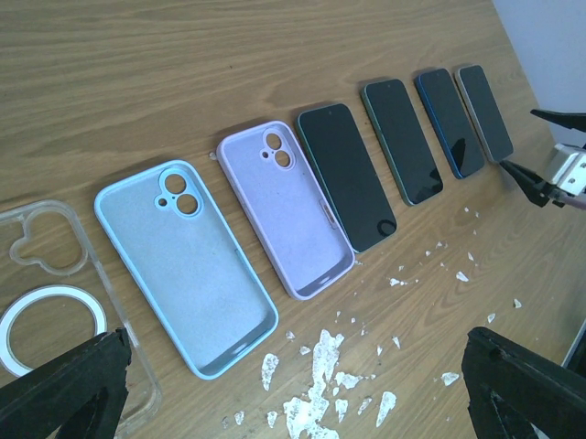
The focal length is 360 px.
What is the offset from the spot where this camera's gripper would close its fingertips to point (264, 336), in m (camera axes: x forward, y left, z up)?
(0.176, 0.022, -0.051)

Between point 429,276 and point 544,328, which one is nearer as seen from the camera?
point 429,276

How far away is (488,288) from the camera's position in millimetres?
453

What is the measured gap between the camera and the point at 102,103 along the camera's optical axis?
10.12 inches

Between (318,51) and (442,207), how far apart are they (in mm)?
233

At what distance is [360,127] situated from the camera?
0.391m

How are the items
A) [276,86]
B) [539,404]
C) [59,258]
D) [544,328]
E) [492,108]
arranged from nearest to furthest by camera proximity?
[539,404], [59,258], [276,86], [544,328], [492,108]

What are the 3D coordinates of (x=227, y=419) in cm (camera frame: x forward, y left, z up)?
(25.8, 4.6, -14.2)

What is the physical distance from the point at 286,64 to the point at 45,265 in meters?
0.271

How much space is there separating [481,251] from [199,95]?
0.388 m

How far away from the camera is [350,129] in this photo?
36.9 centimetres

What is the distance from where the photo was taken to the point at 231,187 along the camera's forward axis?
0.296 m

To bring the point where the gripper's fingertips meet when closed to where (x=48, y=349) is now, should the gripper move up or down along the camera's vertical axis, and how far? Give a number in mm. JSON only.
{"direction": "down", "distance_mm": 42}

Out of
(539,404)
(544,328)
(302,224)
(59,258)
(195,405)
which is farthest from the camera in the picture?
(544,328)

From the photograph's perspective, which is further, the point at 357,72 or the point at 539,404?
the point at 357,72

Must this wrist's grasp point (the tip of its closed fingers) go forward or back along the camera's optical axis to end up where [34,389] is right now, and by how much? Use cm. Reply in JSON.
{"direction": "back", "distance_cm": 3.1}

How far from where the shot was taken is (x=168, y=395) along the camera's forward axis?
24.1 cm

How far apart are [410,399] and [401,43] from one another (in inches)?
16.70

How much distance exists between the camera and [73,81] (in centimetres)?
25.0

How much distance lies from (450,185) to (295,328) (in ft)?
0.947

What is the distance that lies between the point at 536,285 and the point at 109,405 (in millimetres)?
587

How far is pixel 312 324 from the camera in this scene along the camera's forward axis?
0.310 m

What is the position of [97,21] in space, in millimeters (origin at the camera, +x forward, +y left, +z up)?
(267, 146, 152)

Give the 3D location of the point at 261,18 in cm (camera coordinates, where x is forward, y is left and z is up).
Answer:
(35.0, 3.0, 20.1)

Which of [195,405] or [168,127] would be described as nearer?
[195,405]

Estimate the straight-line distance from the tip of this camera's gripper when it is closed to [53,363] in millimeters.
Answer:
55

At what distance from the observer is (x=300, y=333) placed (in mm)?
302
